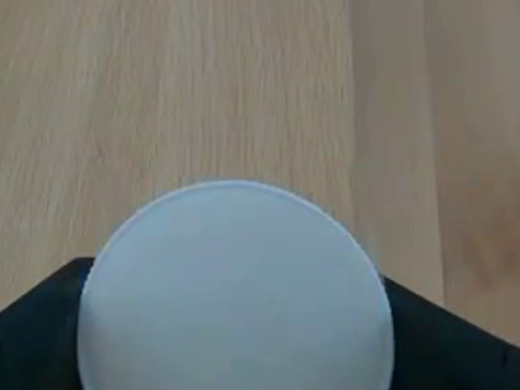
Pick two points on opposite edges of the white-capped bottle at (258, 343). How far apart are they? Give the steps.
Physical span ≈ 4.2 cm
Endpoints: (77, 343), (394, 343)
Span in pixels = 394 - 77 = 317 px
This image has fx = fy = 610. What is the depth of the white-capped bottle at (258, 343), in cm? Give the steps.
Distance from the camera = focal length · physical span / span in pixels = 610 · 4.2 / 317 = 8.1 cm
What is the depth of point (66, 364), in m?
0.068
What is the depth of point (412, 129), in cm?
32.4
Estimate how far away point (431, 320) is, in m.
0.077
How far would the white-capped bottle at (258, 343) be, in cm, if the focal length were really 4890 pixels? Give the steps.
Distance from the camera = focal length · physical span / span in pixels = 4890 · 4.2 / 317 = 64.8 cm
